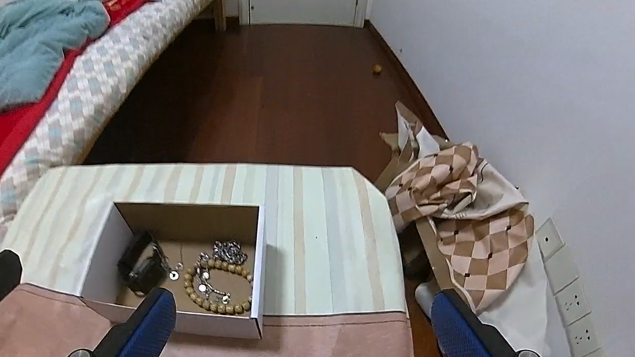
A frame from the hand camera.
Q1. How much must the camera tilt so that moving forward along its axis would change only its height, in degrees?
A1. 43

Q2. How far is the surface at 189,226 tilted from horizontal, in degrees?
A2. 87

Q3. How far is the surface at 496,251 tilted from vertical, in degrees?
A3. 49

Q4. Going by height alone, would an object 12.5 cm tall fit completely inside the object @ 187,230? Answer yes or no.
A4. No

